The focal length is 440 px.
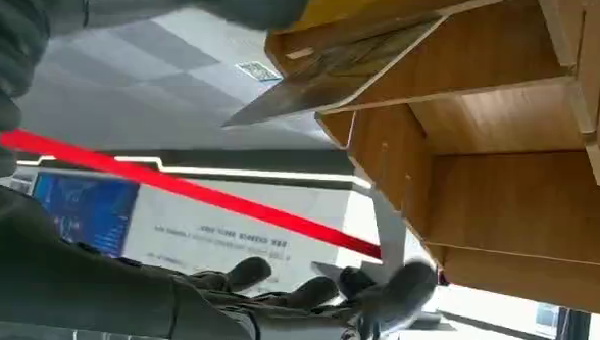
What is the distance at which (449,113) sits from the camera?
21.8 centimetres

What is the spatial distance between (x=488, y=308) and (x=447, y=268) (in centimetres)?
345.1

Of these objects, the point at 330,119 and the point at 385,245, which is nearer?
the point at 330,119

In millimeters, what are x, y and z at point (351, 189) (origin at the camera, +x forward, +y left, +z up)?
(3231, -380, -144)

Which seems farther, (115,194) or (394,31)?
(115,194)

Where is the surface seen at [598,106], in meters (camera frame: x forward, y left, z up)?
(0.130, -0.090, 0.019)

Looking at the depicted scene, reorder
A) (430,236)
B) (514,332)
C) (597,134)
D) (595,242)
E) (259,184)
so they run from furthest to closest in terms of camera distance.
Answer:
(259,184) > (514,332) > (430,236) > (595,242) > (597,134)

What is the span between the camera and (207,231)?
13.690 ft

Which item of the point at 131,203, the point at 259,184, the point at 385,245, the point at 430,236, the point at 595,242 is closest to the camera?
the point at 595,242

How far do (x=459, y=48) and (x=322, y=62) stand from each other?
1.78 inches

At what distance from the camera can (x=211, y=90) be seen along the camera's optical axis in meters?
2.726

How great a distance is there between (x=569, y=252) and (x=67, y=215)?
6.888 metres

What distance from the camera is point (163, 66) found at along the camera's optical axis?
8.292 feet

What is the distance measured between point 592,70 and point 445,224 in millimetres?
123

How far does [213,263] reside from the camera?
3.980 metres

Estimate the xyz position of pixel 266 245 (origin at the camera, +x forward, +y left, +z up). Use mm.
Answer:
(3647, 271, -626)

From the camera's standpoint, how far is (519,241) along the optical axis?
0.202 m

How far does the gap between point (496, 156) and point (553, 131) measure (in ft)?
0.111

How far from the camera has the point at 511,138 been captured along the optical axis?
0.695 ft

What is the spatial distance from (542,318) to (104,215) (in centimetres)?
486.1

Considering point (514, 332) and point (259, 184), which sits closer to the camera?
point (514, 332)

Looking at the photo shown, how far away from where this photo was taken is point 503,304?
3.205 meters

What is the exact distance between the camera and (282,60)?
17.3cm
